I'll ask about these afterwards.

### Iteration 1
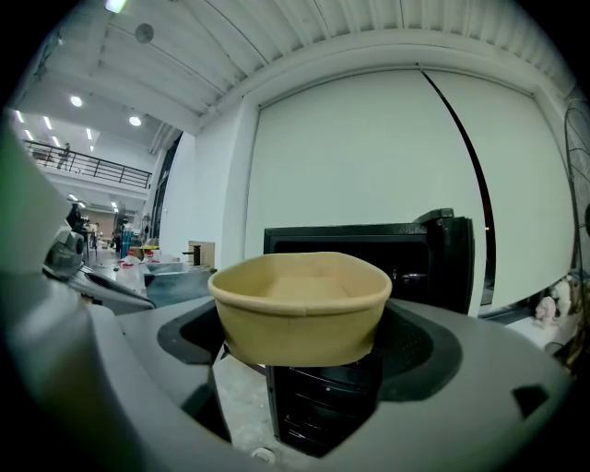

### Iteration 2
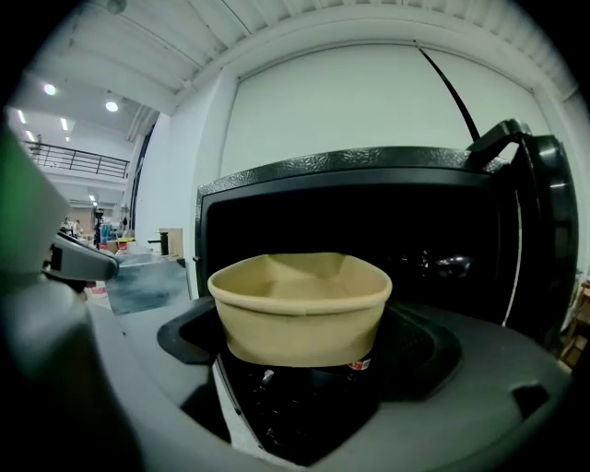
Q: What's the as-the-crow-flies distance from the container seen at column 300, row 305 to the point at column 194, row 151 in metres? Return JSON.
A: {"answer_m": 1.263}
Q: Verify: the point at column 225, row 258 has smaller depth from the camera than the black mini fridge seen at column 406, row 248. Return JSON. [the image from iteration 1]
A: {"answer": false}
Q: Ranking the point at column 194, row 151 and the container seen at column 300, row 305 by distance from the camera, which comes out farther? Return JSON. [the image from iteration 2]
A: {"answer": "point at column 194, row 151"}
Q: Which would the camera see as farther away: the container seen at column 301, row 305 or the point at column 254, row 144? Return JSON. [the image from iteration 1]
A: {"answer": "point at column 254, row 144"}
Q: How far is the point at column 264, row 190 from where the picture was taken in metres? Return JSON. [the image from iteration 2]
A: {"answer_m": 0.134}
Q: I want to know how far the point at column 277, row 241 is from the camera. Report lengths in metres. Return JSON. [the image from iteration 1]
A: {"answer_m": 0.330}
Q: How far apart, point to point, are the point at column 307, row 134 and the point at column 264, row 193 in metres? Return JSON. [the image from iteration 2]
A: {"answer_m": 0.786}
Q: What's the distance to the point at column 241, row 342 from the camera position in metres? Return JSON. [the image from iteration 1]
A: {"answer_m": 0.074}
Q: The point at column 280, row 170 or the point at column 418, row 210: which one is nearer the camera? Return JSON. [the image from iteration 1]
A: {"answer": "point at column 418, row 210"}
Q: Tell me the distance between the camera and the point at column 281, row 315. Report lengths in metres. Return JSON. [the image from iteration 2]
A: {"answer_m": 0.062}
